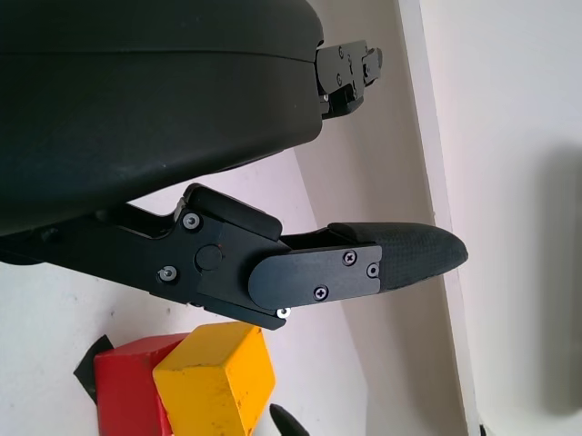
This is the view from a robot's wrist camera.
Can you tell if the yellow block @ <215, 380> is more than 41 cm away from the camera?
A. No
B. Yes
A
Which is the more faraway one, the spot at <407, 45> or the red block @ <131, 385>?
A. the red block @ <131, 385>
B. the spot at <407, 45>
B
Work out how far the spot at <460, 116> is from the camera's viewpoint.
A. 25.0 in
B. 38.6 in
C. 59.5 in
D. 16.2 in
A
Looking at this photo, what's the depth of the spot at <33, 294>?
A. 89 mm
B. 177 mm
B
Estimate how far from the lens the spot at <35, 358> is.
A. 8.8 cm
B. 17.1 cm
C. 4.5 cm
B
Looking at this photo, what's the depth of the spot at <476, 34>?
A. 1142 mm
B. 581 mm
B
